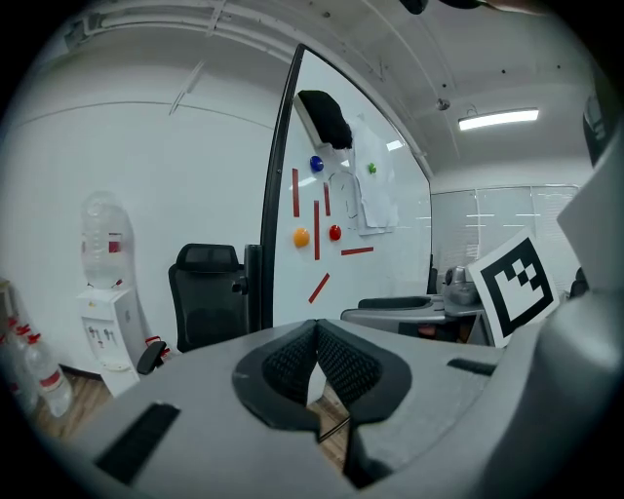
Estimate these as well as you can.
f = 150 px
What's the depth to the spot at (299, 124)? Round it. It's about 22 centimeters away.
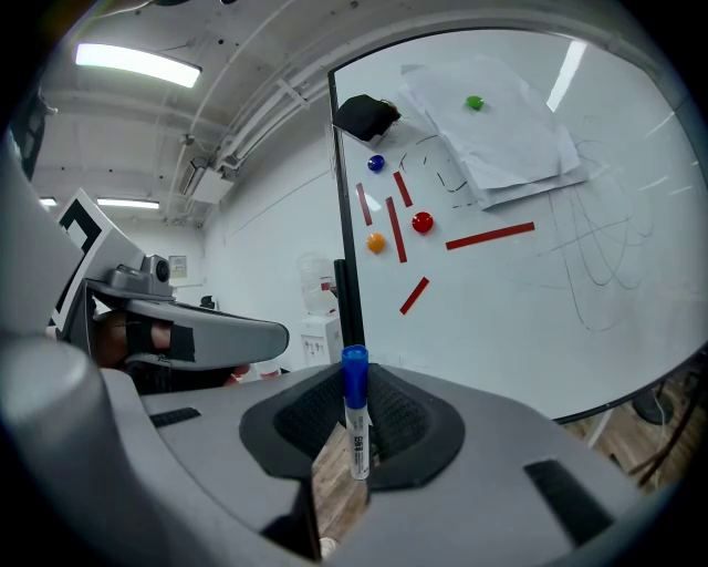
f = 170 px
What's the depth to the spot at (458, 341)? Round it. It's about 21 centimeters away.
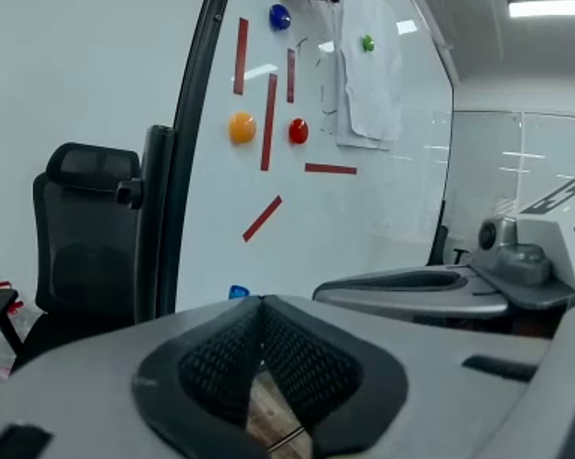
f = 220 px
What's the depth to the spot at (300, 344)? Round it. It's about 9 centimeters away.
